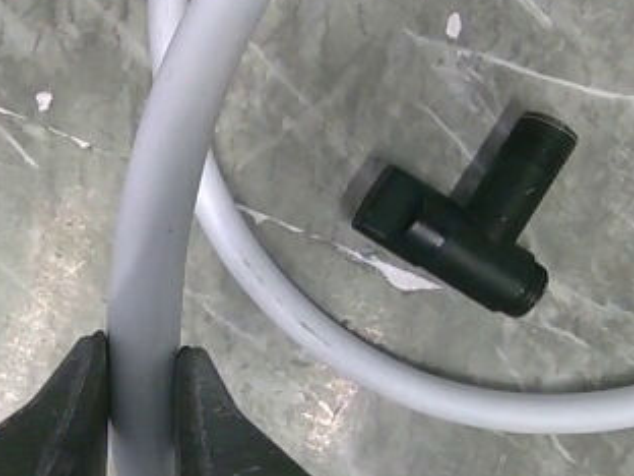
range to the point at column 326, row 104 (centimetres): 28.1
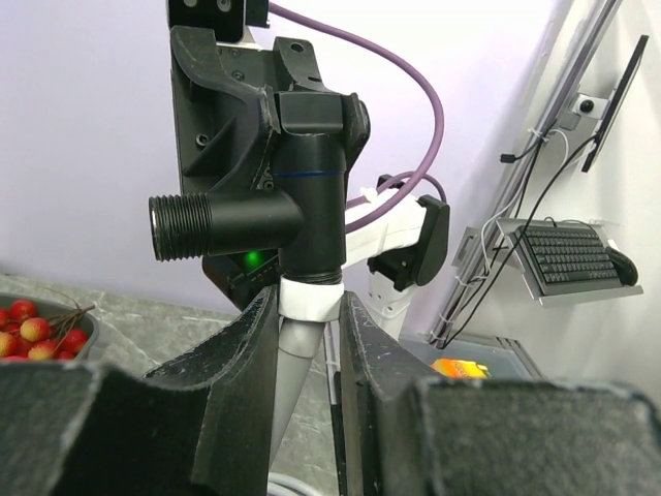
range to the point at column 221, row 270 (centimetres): 32.0
